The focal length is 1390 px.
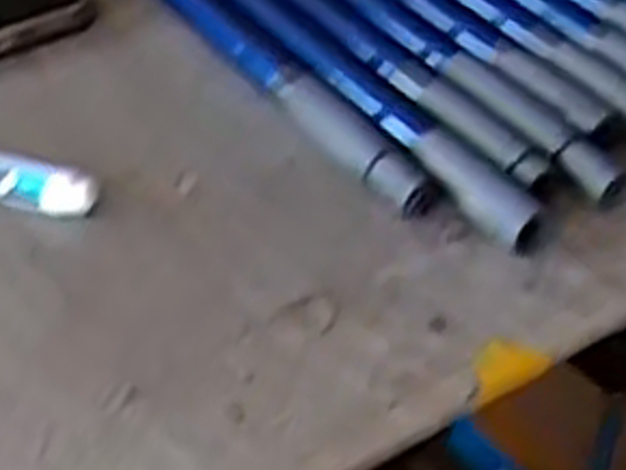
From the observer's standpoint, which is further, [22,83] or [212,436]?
[22,83]

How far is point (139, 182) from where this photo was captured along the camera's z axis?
0.402 metres

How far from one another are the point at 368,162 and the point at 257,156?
0.034 metres

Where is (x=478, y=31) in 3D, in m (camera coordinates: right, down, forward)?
(0.053, -0.066, 0.446)

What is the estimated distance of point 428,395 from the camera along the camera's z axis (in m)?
0.347

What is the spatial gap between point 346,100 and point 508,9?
74 millimetres

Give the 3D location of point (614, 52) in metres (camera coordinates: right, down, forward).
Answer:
(0.094, -0.057, 0.436)

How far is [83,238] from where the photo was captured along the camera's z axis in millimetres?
386

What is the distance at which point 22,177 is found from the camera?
38.7 cm

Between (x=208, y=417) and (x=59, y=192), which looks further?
(x=59, y=192)

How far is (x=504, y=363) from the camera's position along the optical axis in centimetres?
35.5

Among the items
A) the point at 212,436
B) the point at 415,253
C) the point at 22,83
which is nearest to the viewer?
the point at 212,436

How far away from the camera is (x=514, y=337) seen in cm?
36.3

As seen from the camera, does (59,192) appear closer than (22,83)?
Yes

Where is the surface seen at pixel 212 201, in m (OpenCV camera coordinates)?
(-0.029, -0.010, 0.399)

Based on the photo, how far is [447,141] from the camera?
1.304 feet

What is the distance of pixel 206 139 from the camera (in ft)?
1.367

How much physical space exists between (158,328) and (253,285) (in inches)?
1.15

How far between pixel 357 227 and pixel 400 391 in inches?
2.28

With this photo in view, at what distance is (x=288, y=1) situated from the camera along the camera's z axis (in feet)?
1.496

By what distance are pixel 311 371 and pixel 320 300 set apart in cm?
2.3

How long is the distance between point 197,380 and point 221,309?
25mm

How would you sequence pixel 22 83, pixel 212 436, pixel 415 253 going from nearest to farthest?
pixel 212 436
pixel 415 253
pixel 22 83
